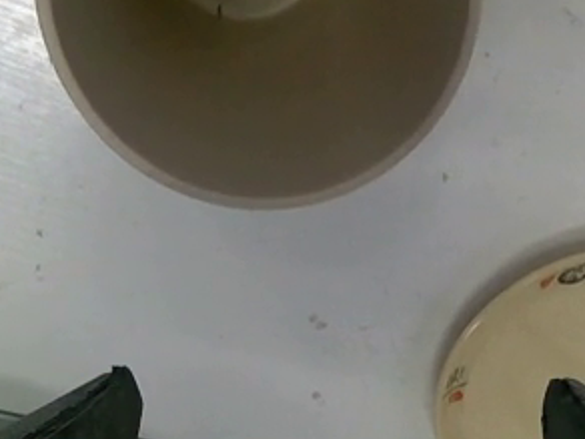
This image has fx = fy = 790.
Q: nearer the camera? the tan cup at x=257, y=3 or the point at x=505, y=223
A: the tan cup at x=257, y=3
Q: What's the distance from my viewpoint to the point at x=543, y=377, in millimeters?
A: 367 millimeters
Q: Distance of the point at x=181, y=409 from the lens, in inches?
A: 14.1 inches
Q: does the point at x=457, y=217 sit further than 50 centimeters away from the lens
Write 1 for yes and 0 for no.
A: 0
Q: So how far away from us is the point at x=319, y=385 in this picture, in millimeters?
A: 360 millimeters
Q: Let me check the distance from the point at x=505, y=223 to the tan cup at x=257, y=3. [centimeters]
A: 13.8 centimeters
